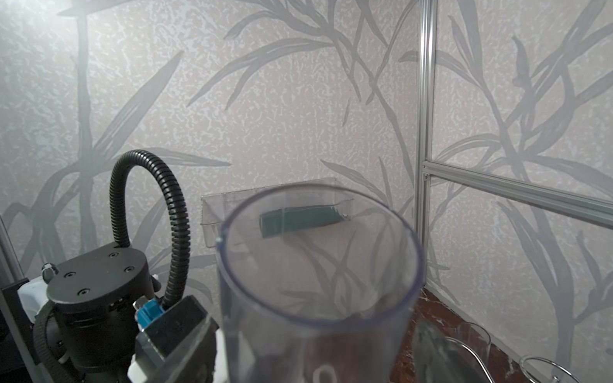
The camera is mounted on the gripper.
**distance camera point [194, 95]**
57.6 centimetres

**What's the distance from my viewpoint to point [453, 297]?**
81.8 centimetres

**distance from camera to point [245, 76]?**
59.9 centimetres

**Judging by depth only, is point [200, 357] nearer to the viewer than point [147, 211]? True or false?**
true

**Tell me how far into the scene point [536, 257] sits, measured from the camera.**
57.6 centimetres

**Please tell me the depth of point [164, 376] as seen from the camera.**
6.9 centimetres

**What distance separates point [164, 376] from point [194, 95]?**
60.1 centimetres

